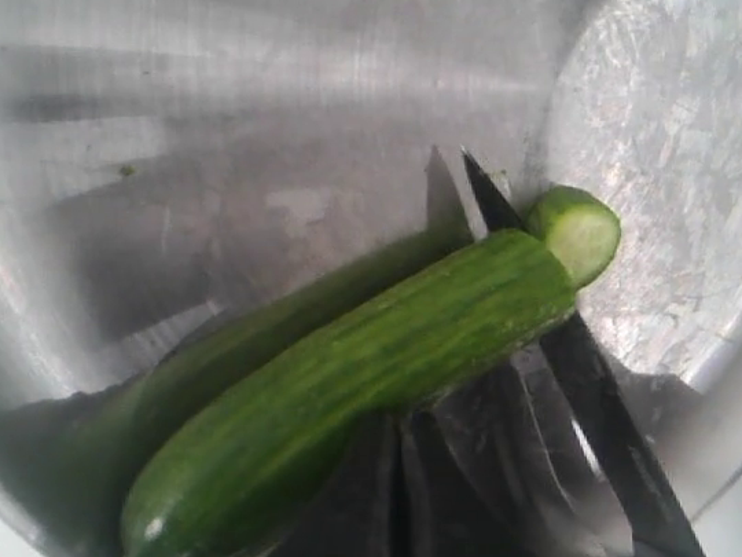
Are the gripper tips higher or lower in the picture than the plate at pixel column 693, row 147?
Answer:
Lower.
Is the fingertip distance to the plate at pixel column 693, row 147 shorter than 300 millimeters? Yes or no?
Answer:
Yes.
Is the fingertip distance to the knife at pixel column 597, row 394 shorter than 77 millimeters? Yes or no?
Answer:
Yes.
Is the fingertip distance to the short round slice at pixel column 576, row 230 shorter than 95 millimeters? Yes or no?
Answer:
Yes.
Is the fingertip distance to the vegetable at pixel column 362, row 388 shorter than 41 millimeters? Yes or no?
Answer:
Yes.
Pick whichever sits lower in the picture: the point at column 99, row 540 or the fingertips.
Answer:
The point at column 99, row 540.
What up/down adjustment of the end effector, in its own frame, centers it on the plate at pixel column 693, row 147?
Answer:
42 millimeters up.
